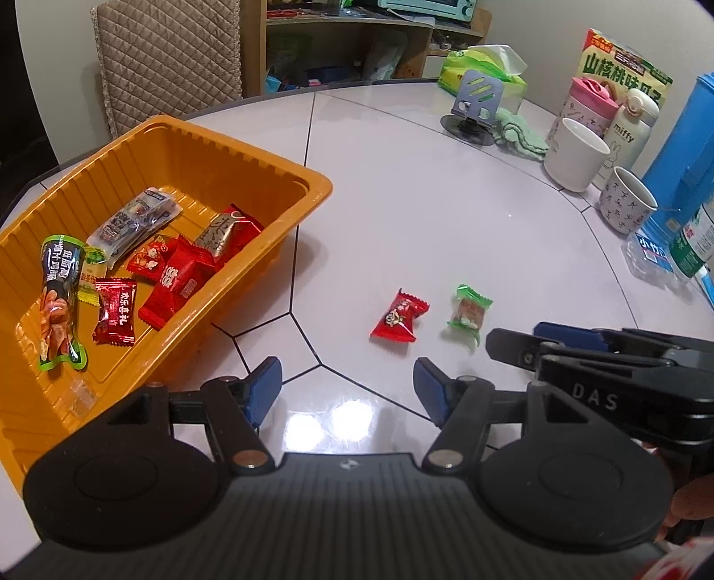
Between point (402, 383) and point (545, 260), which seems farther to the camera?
point (545, 260)

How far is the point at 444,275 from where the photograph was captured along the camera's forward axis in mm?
272

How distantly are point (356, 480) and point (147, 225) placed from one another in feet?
0.886

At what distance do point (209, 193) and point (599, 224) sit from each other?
48.2 centimetres

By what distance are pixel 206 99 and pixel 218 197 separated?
82.0 centimetres

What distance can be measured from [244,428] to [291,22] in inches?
37.08

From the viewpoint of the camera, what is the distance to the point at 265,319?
229 mm

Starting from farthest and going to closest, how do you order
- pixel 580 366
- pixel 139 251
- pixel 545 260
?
pixel 545 260 > pixel 139 251 > pixel 580 366

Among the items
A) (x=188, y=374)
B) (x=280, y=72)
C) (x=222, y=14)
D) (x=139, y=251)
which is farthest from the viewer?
(x=280, y=72)

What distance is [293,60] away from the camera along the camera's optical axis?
1071mm

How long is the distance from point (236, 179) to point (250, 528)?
25.2 cm

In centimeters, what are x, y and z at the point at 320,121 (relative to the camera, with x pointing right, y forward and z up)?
(-3.8, 40.1, 21.1)

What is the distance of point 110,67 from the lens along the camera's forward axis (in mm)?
589

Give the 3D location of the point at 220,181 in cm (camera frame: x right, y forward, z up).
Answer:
(-10.8, 25.8, 8.5)

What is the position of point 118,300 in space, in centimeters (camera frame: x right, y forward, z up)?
(-16.8, 20.0, -1.4)

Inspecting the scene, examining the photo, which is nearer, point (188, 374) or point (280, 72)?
point (188, 374)

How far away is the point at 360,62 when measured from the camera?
3.811ft

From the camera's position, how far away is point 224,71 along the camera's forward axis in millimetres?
805

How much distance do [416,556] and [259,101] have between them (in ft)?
1.689

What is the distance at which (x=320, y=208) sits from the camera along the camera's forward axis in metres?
0.301

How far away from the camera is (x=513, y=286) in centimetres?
27.5

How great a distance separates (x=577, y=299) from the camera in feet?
0.910

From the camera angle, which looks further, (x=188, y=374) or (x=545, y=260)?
(x=545, y=260)
